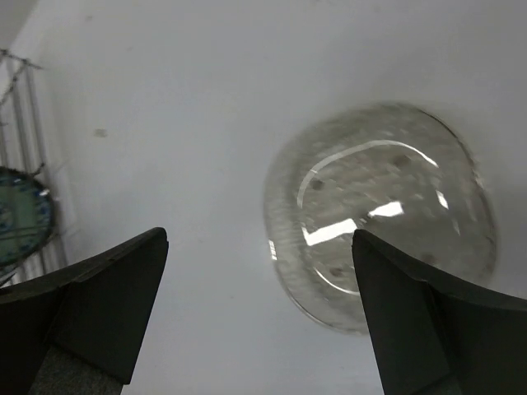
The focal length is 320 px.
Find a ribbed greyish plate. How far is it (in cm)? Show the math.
Location: (381, 169)
Opposite edges: (271, 256), (476, 174)
Apparent size = √((476 − 271)² + (256 − 174)²) = 221 px
Actual size ≈ 15.5 cm
Depth = focal length × actual size / apparent size = 320 × 15.5 / 221 = 22.4 cm
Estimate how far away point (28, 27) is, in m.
0.561
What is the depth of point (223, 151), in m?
0.297
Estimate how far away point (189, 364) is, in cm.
32.1
